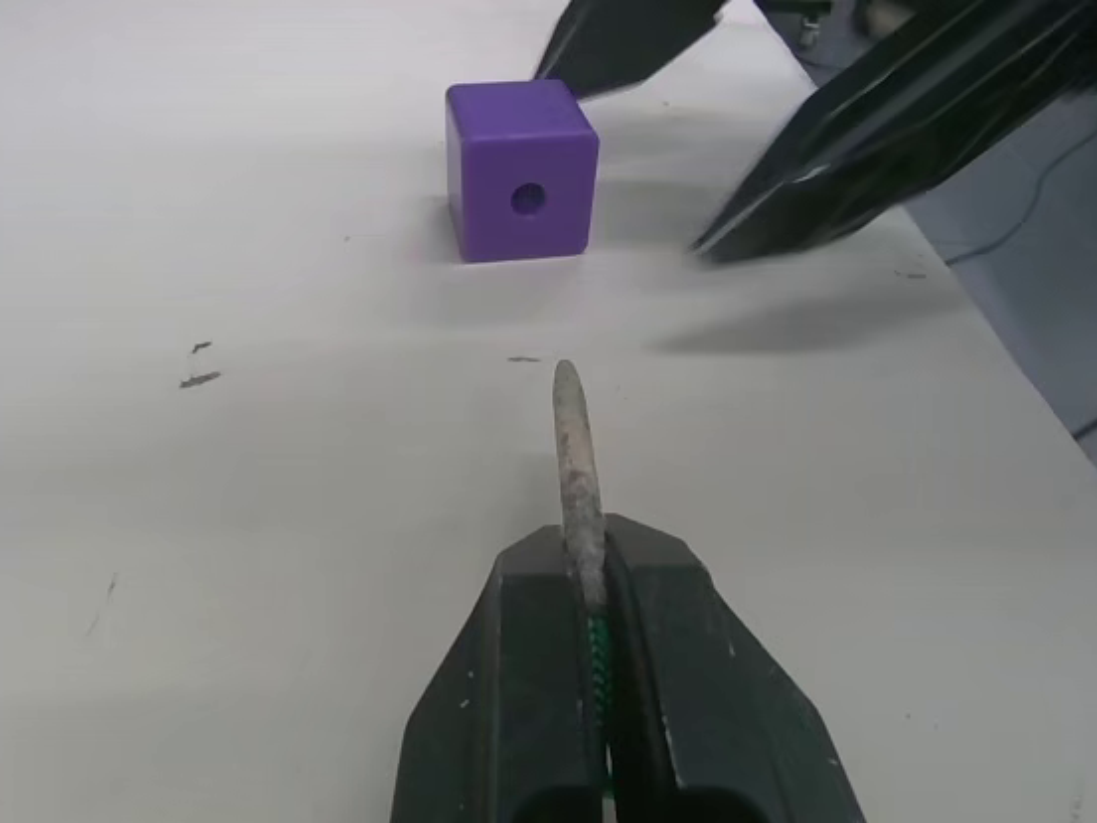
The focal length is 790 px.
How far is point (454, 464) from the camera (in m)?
0.136
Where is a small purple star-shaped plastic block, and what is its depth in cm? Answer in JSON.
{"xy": [519, 138], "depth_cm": 15.9}
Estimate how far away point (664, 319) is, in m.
0.167
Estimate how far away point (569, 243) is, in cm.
17.9
